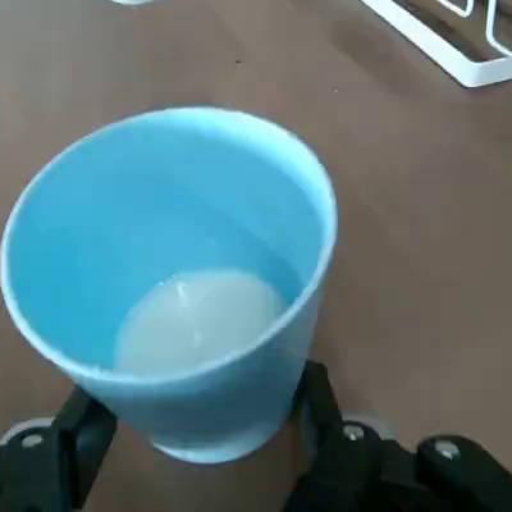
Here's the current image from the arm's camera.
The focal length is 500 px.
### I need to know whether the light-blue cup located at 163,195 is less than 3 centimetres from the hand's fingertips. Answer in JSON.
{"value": false}

